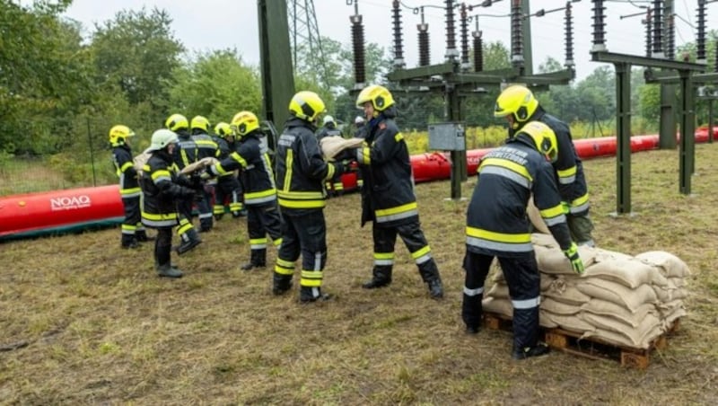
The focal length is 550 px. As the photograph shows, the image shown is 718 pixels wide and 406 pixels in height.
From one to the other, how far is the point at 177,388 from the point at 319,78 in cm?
2706

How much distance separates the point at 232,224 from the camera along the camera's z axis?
10445 mm

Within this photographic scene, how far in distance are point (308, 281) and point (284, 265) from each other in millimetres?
379

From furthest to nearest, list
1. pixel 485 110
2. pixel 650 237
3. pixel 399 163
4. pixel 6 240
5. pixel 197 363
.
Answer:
1. pixel 485 110
2. pixel 6 240
3. pixel 650 237
4. pixel 399 163
5. pixel 197 363

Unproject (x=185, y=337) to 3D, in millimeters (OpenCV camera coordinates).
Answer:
(-1552, 1199, 4957)

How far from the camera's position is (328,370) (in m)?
4.11

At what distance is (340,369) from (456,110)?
8056 millimetres

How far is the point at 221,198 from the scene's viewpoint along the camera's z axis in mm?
10938

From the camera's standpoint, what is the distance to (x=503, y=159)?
403 centimetres

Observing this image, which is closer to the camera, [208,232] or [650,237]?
[650,237]

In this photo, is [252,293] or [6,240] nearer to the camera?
[252,293]

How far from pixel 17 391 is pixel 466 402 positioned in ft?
10.6

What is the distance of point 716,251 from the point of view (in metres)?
6.56

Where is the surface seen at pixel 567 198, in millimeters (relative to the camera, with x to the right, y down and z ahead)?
(2042, -48, 5430)

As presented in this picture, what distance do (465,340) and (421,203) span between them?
7255 mm

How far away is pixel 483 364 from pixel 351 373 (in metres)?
0.97

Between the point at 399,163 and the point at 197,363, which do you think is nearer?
the point at 197,363

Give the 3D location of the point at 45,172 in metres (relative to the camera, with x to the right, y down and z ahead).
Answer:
(-8.73, -0.84, 15.45)

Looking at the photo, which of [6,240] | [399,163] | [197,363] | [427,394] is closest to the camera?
[427,394]

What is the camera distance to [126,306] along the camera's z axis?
234 inches

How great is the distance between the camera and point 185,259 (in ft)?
26.3

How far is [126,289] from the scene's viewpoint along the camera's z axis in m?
6.57

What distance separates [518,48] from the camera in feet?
34.0
